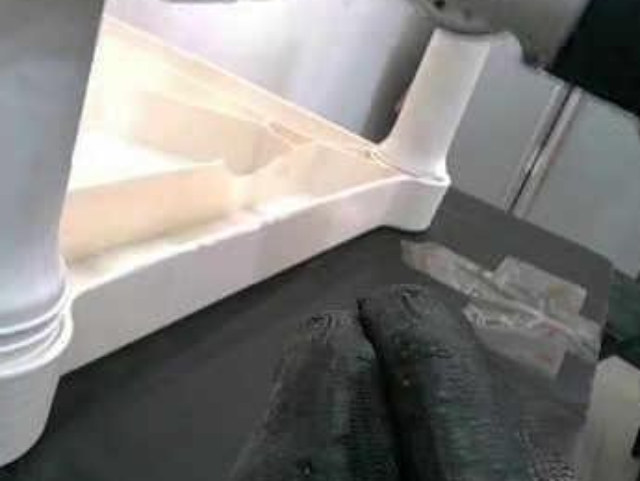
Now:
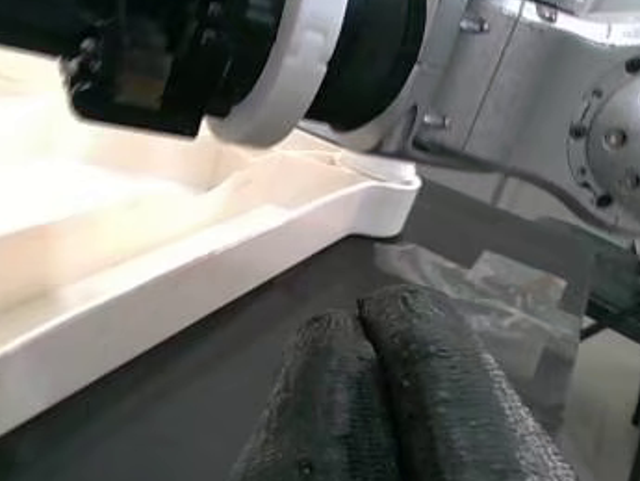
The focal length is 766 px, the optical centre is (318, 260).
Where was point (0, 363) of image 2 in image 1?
[82, 298]
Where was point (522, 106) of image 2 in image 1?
moved
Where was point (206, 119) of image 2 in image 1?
moved
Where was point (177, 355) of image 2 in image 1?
[225, 319]
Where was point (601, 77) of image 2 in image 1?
moved
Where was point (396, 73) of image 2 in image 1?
moved
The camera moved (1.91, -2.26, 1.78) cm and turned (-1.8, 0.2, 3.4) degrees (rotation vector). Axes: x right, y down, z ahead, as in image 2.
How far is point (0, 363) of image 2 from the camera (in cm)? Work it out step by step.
Same point in image 1: (82, 298)
Lens distortion: small
With the camera's turn undone = (82, 298) rotated by (1.8, -0.2, -3.4) degrees = (81, 288)
Parallax in x = 81 − 0 = 81 px
Pixels from centre = 81 − 318 = -237 px
Depth = (focal length × move right − pixels from centre × move ahead) / parallax = (766 × 1.91 − (-237) × 1.78) / 81 = (1463.06 − (-421.86)) / 81 = 1884.92 / 81 = 23.3 cm
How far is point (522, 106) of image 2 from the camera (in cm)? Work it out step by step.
Same point in image 1: it moved, so can't triangulate
Depth by eye ≈ 18.9 cm
